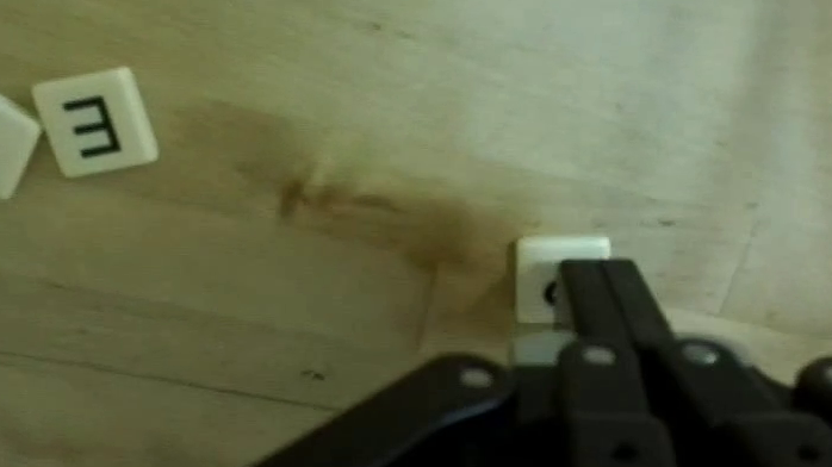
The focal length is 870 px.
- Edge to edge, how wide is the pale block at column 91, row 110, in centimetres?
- Somewhere near 2.0 centimetres.
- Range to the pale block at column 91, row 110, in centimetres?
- About 16.7 centimetres from the camera.
